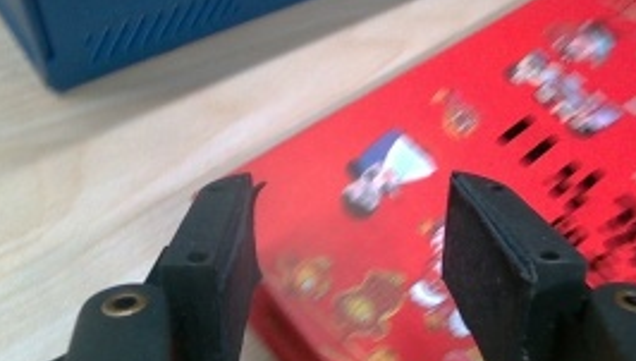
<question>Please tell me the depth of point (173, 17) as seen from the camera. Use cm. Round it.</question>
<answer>Around 18 cm.</answer>
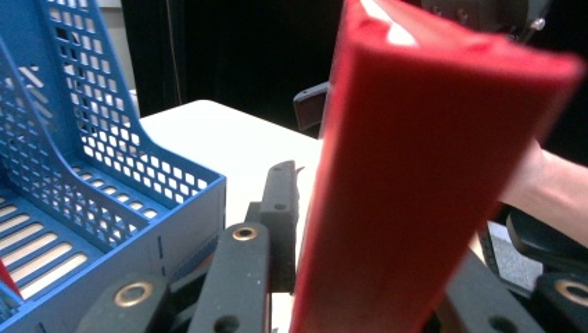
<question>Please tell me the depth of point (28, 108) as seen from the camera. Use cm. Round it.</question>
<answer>Around 24 cm.</answer>
